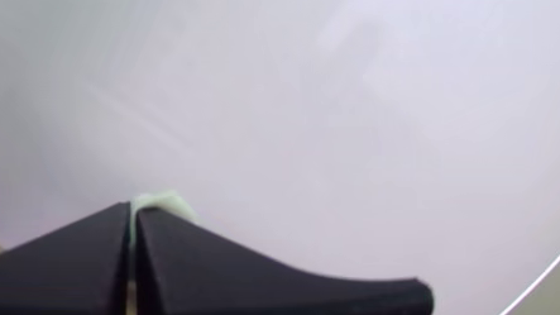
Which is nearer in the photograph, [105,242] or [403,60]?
[105,242]

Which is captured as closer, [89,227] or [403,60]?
[89,227]

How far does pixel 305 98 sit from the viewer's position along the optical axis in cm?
64.5

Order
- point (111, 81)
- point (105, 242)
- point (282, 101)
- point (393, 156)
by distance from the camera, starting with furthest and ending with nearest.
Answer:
1. point (393, 156)
2. point (282, 101)
3. point (111, 81)
4. point (105, 242)

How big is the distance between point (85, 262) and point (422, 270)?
3.108 feet

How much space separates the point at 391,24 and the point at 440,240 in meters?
0.477

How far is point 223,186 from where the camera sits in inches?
27.00

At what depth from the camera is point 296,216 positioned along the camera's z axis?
749 millimetres

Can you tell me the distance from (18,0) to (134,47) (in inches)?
6.89

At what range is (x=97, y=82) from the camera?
0.559 m

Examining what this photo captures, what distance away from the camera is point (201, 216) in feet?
2.315

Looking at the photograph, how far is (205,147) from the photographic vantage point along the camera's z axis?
645 millimetres

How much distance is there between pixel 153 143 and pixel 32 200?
23.1 centimetres

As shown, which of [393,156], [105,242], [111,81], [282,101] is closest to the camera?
[105,242]

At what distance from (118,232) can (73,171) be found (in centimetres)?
60.6

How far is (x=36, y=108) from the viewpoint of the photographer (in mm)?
552

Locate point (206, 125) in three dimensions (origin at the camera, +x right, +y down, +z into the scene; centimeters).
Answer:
(-10.7, -4.6, 62.9)

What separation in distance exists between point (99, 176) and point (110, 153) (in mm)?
46

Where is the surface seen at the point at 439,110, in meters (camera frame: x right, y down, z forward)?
(0.280, -0.069, 0.718)

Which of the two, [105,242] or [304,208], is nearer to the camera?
[105,242]

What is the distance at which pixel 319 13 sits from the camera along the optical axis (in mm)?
588

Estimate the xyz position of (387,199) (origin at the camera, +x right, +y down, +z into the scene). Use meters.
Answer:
(0.199, 0.077, 0.780)

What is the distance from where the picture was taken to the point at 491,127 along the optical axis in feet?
2.516
